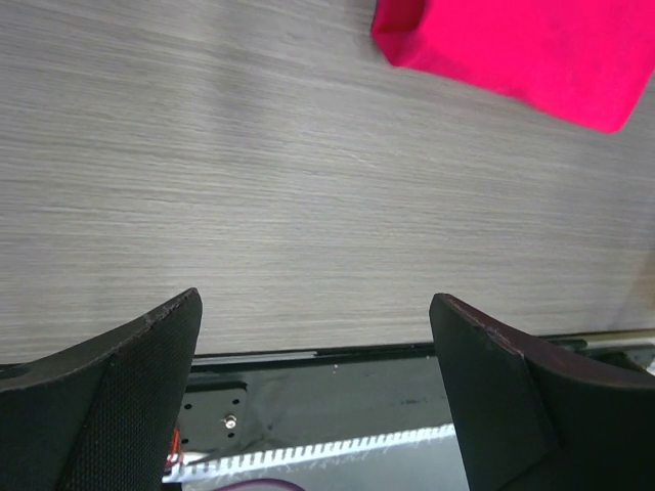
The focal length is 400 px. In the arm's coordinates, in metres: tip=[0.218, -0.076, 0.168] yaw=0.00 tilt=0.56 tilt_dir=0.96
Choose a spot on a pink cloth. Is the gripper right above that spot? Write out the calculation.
Pink cloth: at (576, 58)
Where the gripper would land: (245, 187)
Error right in the picture ≈ 0.263 m
Error up in the picture ≈ 0.085 m
Picture right, in the arm's axes = (cos(yaw), sin(yaw)) = (cos(0.00), sin(0.00)) = (1.000, 0.000)
Picture up, in the arm's axes = (-sin(yaw), cos(yaw)) = (0.000, 1.000)
Move = error right × picture right + error up × picture up = 0.263 × (1.000, 0.000) + 0.085 × (0.000, 1.000) = (0.263, 0.085) m
Goal = tip + move = (0.218, -0.076) + (0.263, 0.085) = (0.481, 0.009) m
Length of the move = √(0.263² + 0.085²) = 0.276 m
Lined up (within 0.02 m)? 0.276 ≥ 0.02, so no
